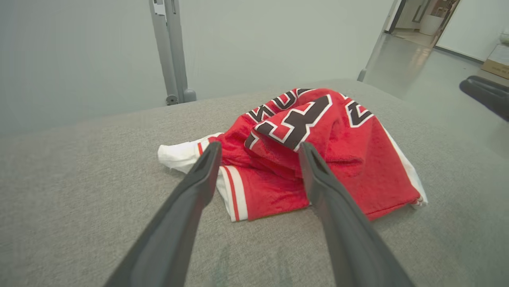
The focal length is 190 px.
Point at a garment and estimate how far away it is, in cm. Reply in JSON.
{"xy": [313, 116], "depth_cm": 16.6}
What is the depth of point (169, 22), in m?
0.52
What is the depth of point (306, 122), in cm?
16.5
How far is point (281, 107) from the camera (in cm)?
21.9
